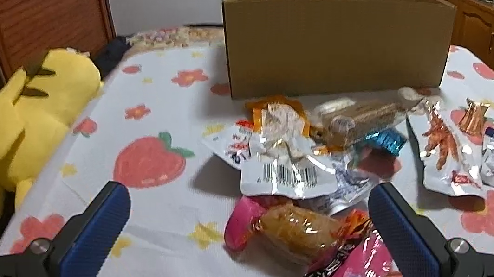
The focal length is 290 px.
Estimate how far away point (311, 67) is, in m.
0.333
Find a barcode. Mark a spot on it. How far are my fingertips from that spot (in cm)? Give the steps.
Where the fingertips would meet: at (250, 176), depth ≈ 13.1 cm
Barcode: at (285, 176), depth ≈ 20.1 cm
Ahead = object depth - fingertip depth = 20.1 - 13.1 = 7.0 cm
Right of the fingertips ≈ 2.5 cm
Down from the fingertips ≈ 1.9 cm
Straight-line distance = √(ahead² + right² + down²) = √(7.0² + 2.5² + 1.9²) = 7.7 cm
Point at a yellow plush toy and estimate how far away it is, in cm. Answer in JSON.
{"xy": [22, 124], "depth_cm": 46.7}
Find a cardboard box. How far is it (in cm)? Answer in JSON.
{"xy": [298, 34], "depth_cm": 30.8}
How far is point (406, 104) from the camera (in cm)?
31.8
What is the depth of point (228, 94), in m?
0.365
